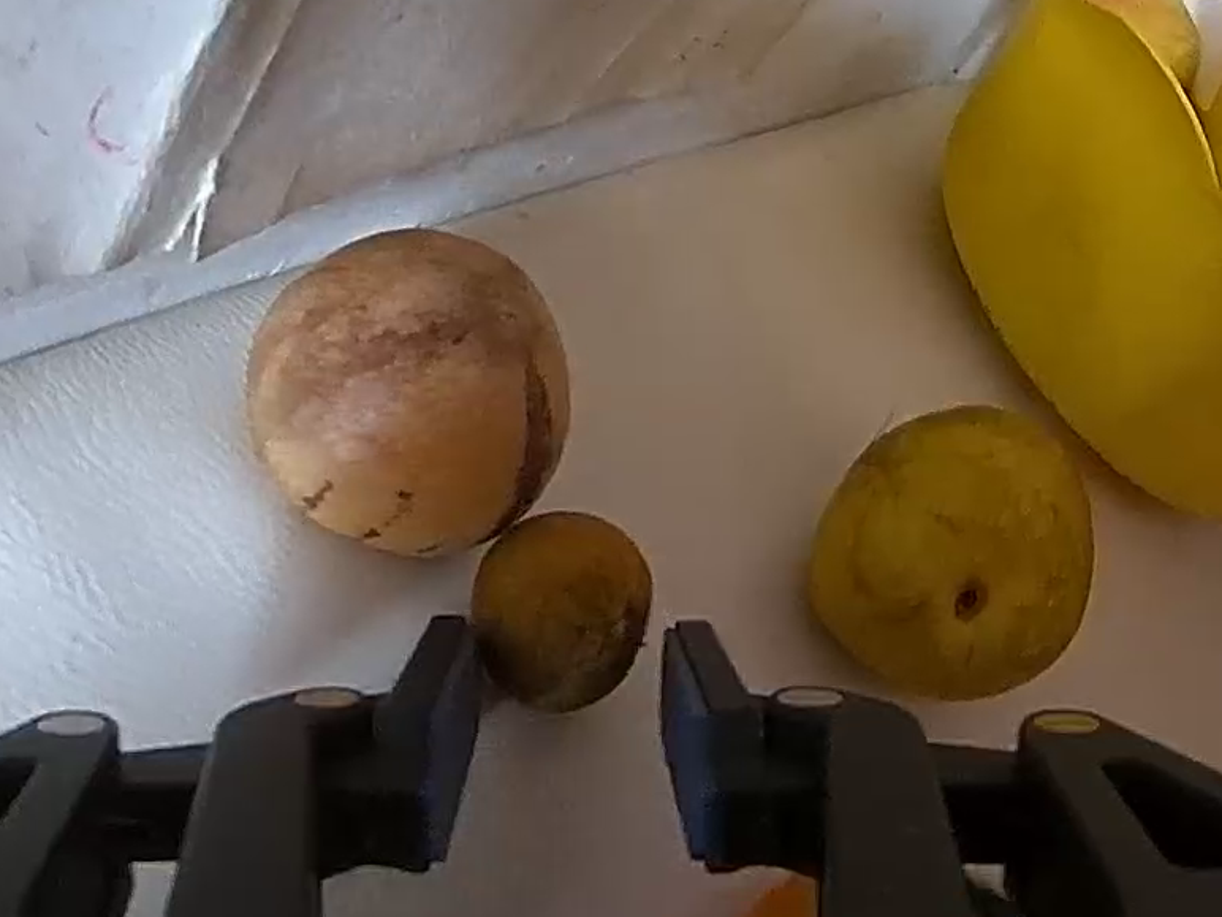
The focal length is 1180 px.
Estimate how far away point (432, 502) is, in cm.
15.7
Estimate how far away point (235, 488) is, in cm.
16.6
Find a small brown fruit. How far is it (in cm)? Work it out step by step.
Location: (561, 607)
Opposite edges: (527, 706), (591, 515)
Apparent size = sqrt((591 - 527)**2 + (706 - 515)**2) = 201 px
Physical size ~ 2.8 cm
Depth = focal length * physical size / apparent size = 1180 * 2.8 / 201 = 16.4 cm
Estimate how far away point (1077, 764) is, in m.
0.09
